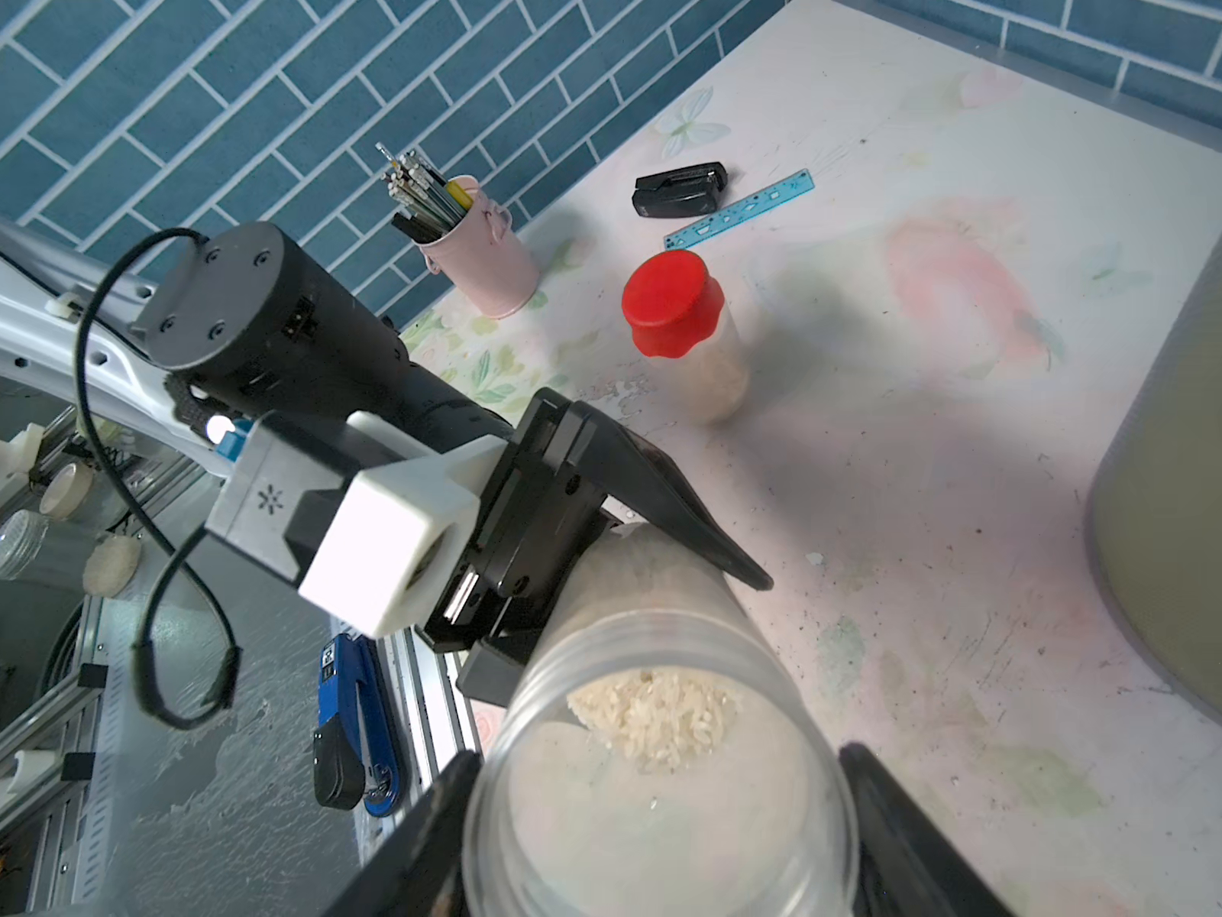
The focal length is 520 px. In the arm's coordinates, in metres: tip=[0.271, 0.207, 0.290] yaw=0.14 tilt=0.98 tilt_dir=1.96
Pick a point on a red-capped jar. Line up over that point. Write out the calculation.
Red-capped jar: pixel (673, 300)
Spot straight below the gripper: (805, 764)
Gap right in the image ≈ -0.041 m
Gap up in the image ≈ 0.262 m
Image right, in the arm's axes = (cos(yaw), sin(yaw)) = (cos(0.14), sin(0.14)) = (0.990, 0.140)
Image up, in the arm's axes = (-sin(yaw), cos(yaw)) = (-0.140, 0.990)
Move = gap right * image right + gap up * image up = -0.041 * (0.990, 0.140) + 0.262 * (-0.140, 0.990) = (-0.077, 0.254) m
Target = tip + move = (0.271, 0.207) + (-0.077, 0.254) = (0.194, 0.461) m
Length of the move = sqrt((-0.077)^2 + 0.254^2) = 0.265 m
Lined up to begin with (within 0.02 m)? 0.265 >= 0.02, so no
